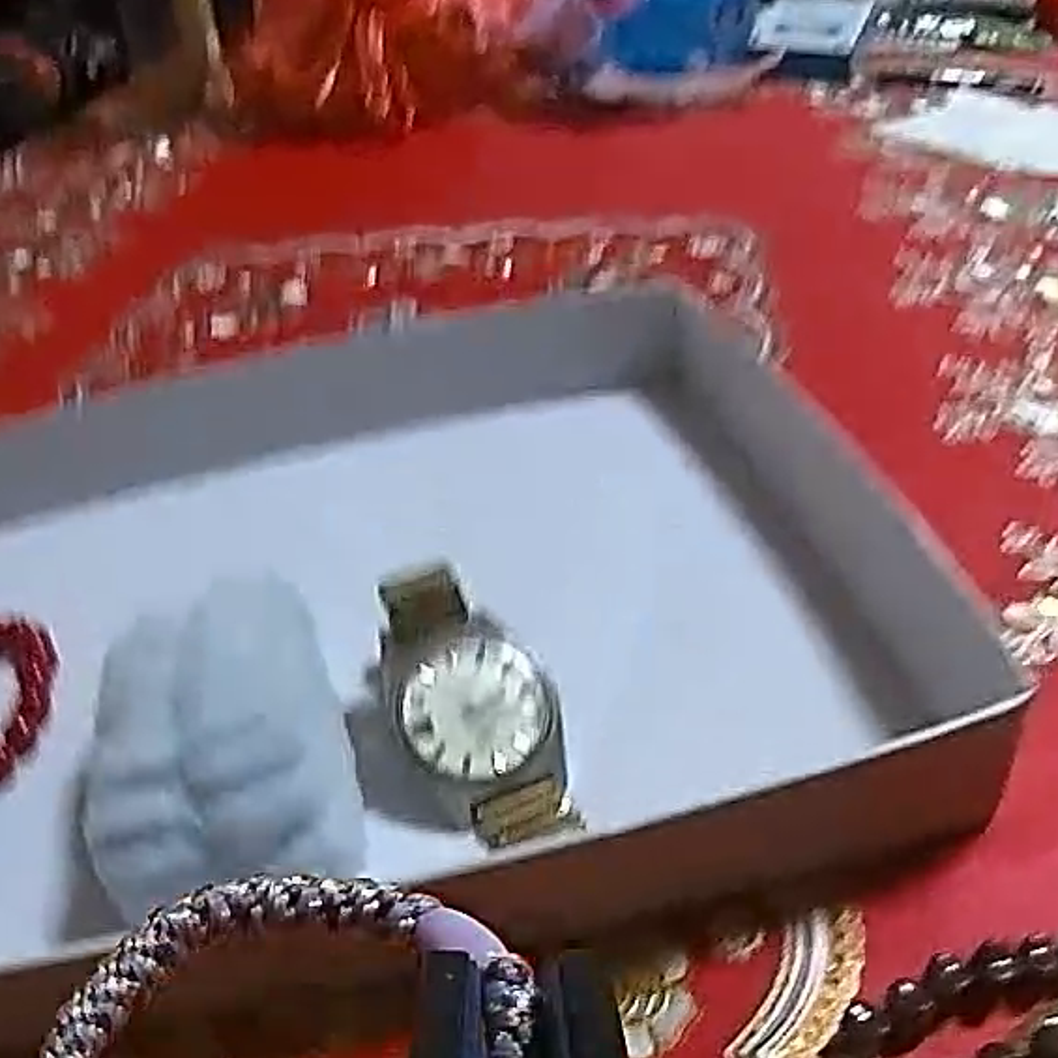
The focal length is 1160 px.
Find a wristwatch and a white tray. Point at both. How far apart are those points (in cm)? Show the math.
Wristwatch: at (470, 705), depth ≈ 24.1 cm
White tray: at (793, 688), depth ≈ 25.9 cm
Gap in the image plane ≈ 7.4 cm
Depth gap = 25.9 − 24.1 = 1.8 cm
Total distance = √(gap in the image plane² + depth gap²) = √(7.4² + 1.8²) = 7.6 cm
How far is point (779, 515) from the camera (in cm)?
30.8
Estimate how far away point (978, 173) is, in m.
0.53
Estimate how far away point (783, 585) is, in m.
0.29
